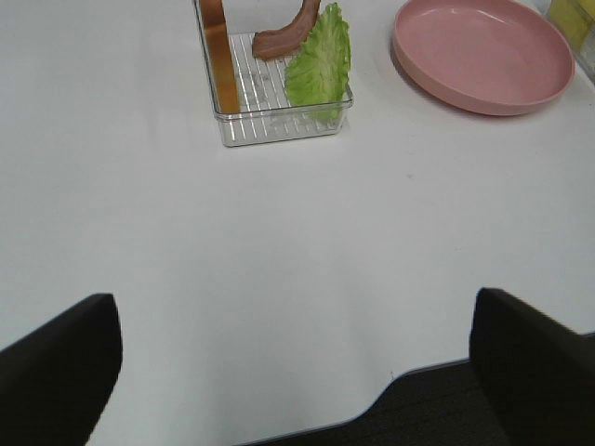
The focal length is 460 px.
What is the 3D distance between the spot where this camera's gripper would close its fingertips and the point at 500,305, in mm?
50

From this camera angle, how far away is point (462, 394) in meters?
0.344

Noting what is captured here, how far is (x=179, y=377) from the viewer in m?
0.328

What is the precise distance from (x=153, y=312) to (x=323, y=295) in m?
0.133

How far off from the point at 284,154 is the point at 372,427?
0.822ft

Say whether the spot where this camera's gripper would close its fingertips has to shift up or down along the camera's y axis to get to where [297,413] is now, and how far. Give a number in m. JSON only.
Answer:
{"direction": "down", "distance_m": 0.115}

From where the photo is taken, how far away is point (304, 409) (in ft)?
1.060

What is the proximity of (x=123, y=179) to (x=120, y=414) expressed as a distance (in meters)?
0.200

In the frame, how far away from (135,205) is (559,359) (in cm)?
37.2

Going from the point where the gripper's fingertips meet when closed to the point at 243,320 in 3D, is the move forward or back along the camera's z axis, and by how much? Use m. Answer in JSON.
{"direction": "forward", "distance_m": 0.234}

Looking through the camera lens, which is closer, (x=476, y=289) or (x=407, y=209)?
(x=476, y=289)

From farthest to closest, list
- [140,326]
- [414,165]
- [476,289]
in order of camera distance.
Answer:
[414,165] > [476,289] > [140,326]

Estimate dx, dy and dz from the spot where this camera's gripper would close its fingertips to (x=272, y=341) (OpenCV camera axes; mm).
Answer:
(-17, 73, 227)

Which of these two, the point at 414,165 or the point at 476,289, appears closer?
the point at 476,289

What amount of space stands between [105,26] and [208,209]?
285 mm

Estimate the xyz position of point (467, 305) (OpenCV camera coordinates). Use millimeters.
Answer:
(140, 84, 378)

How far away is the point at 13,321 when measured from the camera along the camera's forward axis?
0.341m

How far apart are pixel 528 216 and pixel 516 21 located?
290mm

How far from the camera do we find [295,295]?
1.215ft

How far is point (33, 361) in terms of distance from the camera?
84 mm

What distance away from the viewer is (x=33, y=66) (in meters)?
0.490

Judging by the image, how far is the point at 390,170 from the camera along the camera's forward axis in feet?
1.484

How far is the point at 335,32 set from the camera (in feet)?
1.511

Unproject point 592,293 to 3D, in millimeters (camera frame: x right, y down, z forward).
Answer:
(253, 77, 394)

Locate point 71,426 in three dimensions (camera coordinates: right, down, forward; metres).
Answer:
(-0.047, 0.046, 0.096)

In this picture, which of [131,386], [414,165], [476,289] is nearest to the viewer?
[131,386]
